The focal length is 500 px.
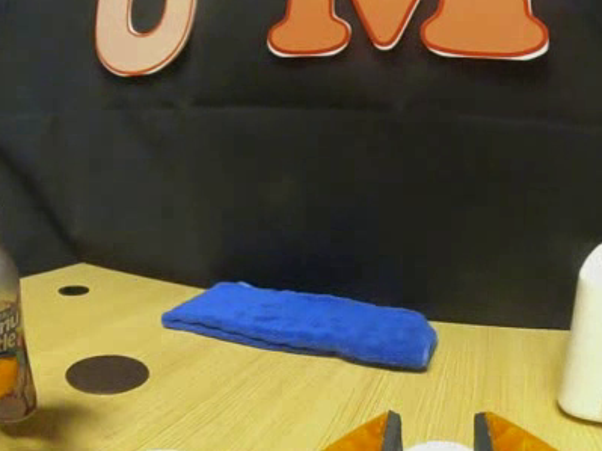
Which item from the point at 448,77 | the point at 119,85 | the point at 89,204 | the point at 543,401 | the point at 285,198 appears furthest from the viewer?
the point at 89,204

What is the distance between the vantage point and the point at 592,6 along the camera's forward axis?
1.360ft

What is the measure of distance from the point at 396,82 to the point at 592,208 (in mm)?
299

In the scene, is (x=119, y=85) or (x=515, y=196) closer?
(x=515, y=196)

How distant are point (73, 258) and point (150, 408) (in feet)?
2.05

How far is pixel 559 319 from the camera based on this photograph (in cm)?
55.4

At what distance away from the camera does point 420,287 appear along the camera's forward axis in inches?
24.70

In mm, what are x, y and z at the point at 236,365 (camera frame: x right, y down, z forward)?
(-81, 179, 527)

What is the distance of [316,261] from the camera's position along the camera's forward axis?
684mm

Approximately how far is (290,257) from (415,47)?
372 mm

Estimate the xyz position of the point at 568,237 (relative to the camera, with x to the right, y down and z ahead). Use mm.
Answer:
(319, 19, 515)

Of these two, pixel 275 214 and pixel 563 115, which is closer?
pixel 563 115

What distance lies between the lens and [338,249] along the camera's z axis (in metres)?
0.66

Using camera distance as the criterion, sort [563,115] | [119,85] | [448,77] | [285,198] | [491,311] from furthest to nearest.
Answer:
1. [119,85]
2. [285,198]
3. [491,311]
4. [448,77]
5. [563,115]

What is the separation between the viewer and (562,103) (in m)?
0.47

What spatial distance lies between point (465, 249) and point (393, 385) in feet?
0.73

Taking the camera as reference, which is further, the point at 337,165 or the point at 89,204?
the point at 89,204

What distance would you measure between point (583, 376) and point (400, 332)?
0.26 m

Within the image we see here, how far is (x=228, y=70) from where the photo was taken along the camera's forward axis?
667mm

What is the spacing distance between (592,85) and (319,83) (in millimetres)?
343

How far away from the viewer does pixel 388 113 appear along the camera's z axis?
574 millimetres

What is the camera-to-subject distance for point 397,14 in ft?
1.73

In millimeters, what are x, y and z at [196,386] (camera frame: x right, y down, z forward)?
(-117, 188, 473)
